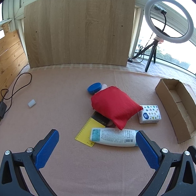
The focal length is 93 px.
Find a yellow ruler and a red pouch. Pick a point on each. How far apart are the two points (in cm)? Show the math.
Yellow ruler: at (85, 132), depth ≈ 24.0 cm
Red pouch: at (115, 105), depth ≈ 23.1 cm
Gap across the image ≈ 10.7 cm
Depth gap = 24.0 - 23.1 = 0.9 cm
Total distance = sqrt(gap across the image^2 + depth gap^2) = sqrt(10.7^2 + 0.9^2) = 10.7 cm
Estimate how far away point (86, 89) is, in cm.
33.3
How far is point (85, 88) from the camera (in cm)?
33.6
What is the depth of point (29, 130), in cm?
22.5
